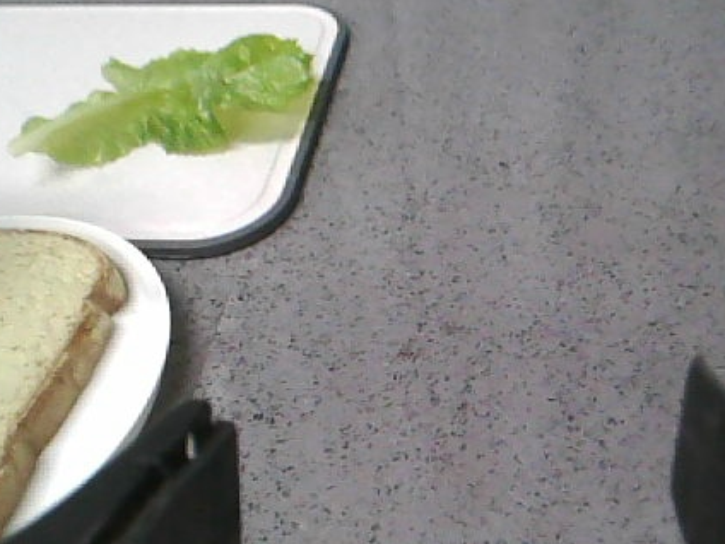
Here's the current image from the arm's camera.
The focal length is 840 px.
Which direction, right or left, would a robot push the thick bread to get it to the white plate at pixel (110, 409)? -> right
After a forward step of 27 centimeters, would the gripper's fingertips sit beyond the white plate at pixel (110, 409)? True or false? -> True
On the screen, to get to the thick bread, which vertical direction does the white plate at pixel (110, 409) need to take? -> up
